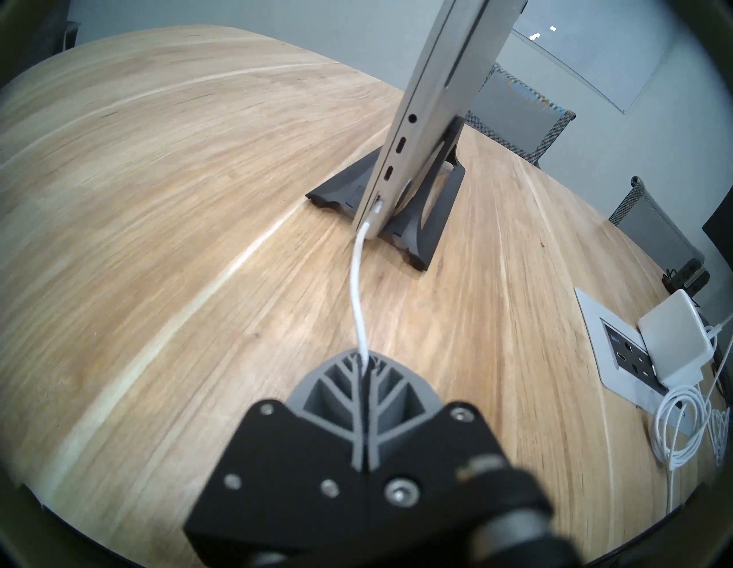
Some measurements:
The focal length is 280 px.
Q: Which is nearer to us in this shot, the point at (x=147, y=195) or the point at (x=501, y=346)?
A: The point at (x=147, y=195).
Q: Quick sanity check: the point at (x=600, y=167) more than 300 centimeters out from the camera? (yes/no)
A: No.
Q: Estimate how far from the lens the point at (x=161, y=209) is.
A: About 14.2 centimeters.
